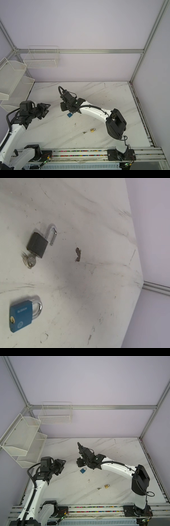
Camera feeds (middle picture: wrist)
**Question:** The spot at pixel <117, 200> farther than the blue lock at <22, 315> by? No need to be exact.
**Answer:** Roughly 25cm

**Question:** What's the 3D distance the blue lock at <22, 315> to the spot at pixel <154, 209>? No need to be exact.
**Answer:** Roughly 51cm

**Question:** Camera distance of the spot at pixel <108, 203>? No need to be exact.
**Answer:** Roughly 48cm

**Question:** Compared with the spot at pixel <0, 303>, is the spot at pixel <114, 324> farther from the camera?
**Answer:** Yes

**Question:** Say the depth of the spot at pixel <154, 209>. No need to be exact.
**Answer:** Roughly 62cm

**Question:** Checking: how far is the spot at pixel <64, 229> from my camera right now? No need to be exact.
**Answer:** Roughly 35cm

